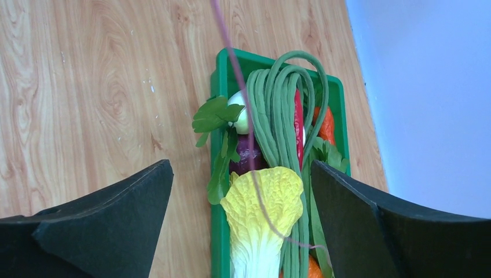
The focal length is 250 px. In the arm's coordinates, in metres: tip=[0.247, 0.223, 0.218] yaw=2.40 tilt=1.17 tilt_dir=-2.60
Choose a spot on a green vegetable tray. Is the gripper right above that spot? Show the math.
Green vegetable tray: pixel (253, 62)
Spot straight below the gripper: (152, 179)
Offset right in the image ≈ 0.111 m
Offset up in the image ≈ 0.165 m
Image right, in the arm's axes = (cos(yaw), sin(yaw)) = (cos(2.40), sin(2.40)) = (-0.737, 0.675)
Image up, in the arm's axes = (-sin(yaw), cos(yaw)) = (-0.675, -0.737)
Move = offset right * image right + offset up * image up = 0.111 * (-0.737, 0.675) + 0.165 * (-0.675, -0.737) = (-0.193, -0.047) m
Target = tip + move = (0.247, 0.223) + (-0.193, -0.047) = (0.054, 0.176) m
Length of the move = sqrt((-0.193)^2 + (-0.047)^2) = 0.199 m
Lined up (within 0.02 m)? 0.199 >= 0.02, so no
